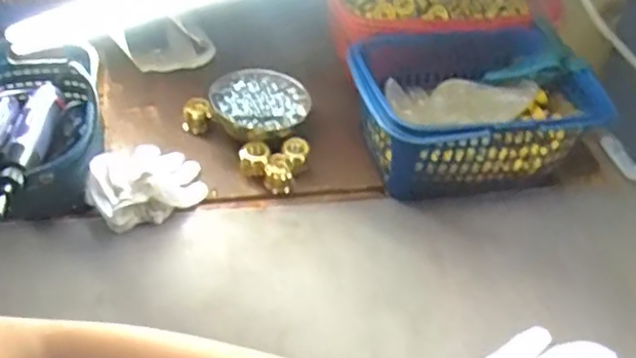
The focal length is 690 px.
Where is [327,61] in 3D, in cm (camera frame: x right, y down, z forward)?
(1.2, -14.6, 85.7)

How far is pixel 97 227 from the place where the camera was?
2.157ft

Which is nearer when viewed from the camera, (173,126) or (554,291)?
(554,291)

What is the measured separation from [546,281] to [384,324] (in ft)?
0.493

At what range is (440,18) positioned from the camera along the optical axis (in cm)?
80.8

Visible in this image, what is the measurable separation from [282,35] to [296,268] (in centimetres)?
32.4

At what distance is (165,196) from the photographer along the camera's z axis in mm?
652

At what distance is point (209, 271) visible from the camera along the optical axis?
2.067 ft

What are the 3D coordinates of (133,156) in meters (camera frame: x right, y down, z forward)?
(-0.184, -0.023, 0.682)

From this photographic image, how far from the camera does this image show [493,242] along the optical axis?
0.665m

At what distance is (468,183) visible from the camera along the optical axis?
2.320 ft

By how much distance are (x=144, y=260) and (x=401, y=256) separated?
0.244 meters

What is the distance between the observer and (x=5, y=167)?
590mm

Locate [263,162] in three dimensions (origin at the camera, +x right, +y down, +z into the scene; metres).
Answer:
(-0.058, -0.017, 0.724)

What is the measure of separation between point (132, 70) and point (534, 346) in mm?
570

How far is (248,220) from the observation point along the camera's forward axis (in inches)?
27.03

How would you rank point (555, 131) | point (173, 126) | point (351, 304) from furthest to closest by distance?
point (173, 126) > point (555, 131) > point (351, 304)

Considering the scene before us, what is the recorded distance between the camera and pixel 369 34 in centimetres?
78.2

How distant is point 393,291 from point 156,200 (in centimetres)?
23.8

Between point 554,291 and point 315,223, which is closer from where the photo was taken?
point 554,291

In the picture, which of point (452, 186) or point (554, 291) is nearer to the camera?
point (554, 291)

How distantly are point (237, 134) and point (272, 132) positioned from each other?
0.151 ft

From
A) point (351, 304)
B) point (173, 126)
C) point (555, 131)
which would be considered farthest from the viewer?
point (173, 126)
